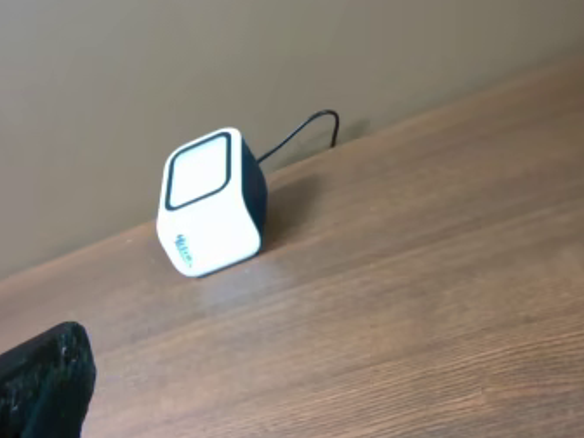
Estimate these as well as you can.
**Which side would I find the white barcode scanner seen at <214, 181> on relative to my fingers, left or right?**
left

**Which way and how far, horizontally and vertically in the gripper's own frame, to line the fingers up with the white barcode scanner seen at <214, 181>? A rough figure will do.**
14 centimeters to the left; 18 centimeters down

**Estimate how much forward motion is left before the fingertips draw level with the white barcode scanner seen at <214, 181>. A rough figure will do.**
~39 centimeters

